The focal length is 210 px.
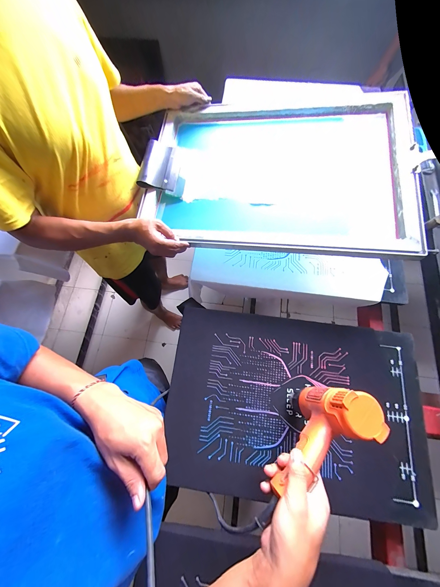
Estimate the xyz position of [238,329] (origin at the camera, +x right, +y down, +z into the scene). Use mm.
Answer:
(48, 96, 554)

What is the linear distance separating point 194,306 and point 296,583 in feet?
1.57

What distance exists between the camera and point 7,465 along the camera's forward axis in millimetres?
178

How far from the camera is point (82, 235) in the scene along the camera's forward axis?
483mm

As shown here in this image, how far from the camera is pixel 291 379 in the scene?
1.700 feet

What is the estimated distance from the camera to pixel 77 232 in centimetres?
48.0

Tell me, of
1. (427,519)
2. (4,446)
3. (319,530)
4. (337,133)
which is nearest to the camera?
(4,446)

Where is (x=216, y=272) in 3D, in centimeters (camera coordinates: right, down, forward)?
(-1.1, -6.0, 61.0)

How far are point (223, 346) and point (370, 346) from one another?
0.38 meters

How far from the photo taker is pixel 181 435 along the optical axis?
0.49 metres

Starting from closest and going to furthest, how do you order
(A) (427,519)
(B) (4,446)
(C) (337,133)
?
(B) (4,446), (A) (427,519), (C) (337,133)

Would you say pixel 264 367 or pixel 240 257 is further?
pixel 240 257

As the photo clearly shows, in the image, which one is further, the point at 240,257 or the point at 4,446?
the point at 240,257

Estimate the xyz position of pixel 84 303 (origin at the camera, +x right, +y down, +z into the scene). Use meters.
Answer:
(-1.031, 0.078, 1.593)

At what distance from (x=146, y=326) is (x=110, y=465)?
1311 millimetres

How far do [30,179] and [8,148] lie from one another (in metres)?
0.07

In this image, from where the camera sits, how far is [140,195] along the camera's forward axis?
60.1 cm

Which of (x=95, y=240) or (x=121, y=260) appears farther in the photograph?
(x=121, y=260)

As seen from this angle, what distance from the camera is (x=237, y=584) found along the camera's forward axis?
242 mm

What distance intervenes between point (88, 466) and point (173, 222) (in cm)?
53.7

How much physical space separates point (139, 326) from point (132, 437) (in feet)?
4.40

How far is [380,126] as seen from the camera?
0.57 metres

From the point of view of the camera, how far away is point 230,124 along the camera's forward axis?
653 mm
